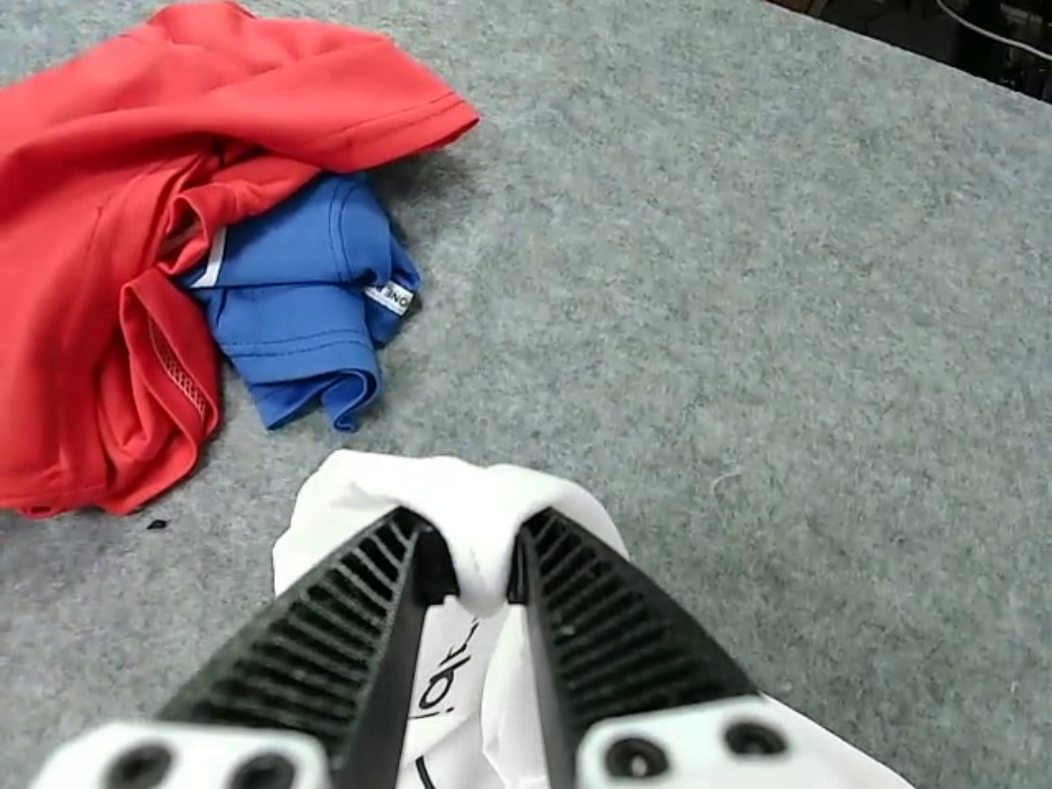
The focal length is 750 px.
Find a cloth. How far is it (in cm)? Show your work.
Pixel: (283, 283)
Opposite edges: (265, 212), (370, 402)
Size in the image = sqrt((370 - 265)^2 + (402 - 212)^2) = 217 px
True size: about 9.5 cm
Distance from the camera = focal length * true size / size in the image = 750 * 9.5 / 217 = 32.8 cm
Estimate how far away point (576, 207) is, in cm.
36.3
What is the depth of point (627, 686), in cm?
8.6
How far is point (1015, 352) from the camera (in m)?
0.327
